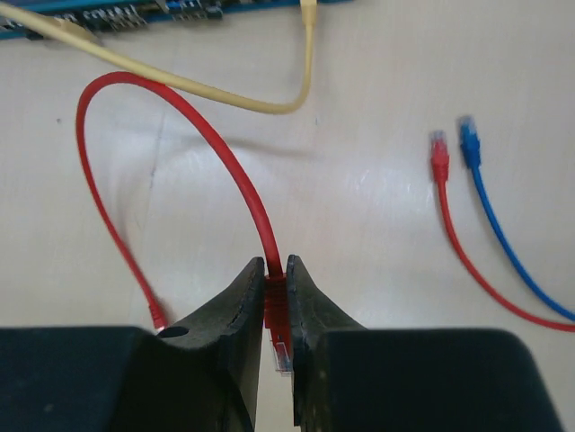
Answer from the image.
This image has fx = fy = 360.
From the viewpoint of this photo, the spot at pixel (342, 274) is 32.0 cm away.
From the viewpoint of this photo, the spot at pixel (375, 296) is 31.9 cm away.
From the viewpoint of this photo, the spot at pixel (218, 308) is 9.1 cm away.
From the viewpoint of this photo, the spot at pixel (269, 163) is 31.8 cm away.
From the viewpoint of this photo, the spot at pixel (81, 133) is 31.5 cm away.
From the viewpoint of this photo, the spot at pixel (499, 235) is 30.7 cm away.
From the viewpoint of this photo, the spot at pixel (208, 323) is 8.0 cm away.
